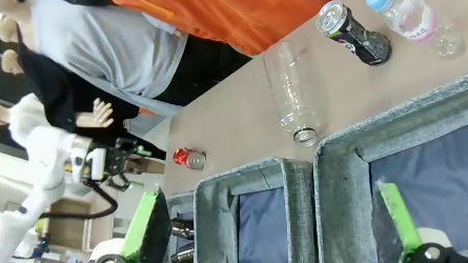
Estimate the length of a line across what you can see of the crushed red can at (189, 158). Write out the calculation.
Real size ≈ 9.1 cm
Edge pixels: (173, 154), (204, 162)
Size in pixels = √((204 − 173)² + (162 − 154)²) = 32 px
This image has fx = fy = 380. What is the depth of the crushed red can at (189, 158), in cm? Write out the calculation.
Distance from the camera = focal length × real size ÷ size in pixels = 380 × 9.1 ÷ 32 = 108.1 cm
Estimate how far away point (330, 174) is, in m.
0.559
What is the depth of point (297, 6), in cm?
83.4
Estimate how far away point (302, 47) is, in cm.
81.6
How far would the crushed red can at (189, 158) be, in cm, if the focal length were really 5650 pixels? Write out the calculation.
Distance from the camera = focal length × real size ÷ size in pixels = 5650 × 9.1 ÷ 32 = 1606.7 cm
